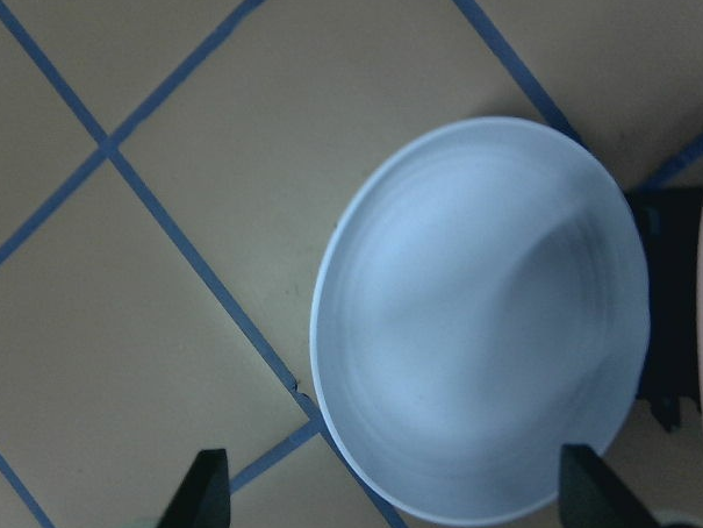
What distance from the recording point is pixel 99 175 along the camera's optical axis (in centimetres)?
37.4

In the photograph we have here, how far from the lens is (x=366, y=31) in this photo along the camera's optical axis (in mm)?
331

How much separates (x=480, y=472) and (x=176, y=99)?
0.30 metres

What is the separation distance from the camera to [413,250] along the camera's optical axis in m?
0.31

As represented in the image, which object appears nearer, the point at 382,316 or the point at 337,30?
the point at 382,316

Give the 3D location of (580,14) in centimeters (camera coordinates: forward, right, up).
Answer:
(30.9, 13.1, 14.3)

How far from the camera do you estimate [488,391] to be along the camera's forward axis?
32.0 centimetres

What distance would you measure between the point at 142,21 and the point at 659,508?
1.495ft

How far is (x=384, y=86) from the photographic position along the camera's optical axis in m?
0.33

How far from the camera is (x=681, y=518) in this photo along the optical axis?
0.33 metres

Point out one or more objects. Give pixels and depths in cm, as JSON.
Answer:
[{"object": "blue plate", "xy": [483, 321], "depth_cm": 31.8}]

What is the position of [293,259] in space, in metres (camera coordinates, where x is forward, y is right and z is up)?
(0.358, -0.039, 0.003)

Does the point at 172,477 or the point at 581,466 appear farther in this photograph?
the point at 172,477

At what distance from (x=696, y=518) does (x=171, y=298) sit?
0.37m

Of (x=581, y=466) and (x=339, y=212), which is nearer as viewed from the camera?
(x=581, y=466)

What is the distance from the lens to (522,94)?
0.32m

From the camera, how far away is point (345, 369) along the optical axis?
29.9cm

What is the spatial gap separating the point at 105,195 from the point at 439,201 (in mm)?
235
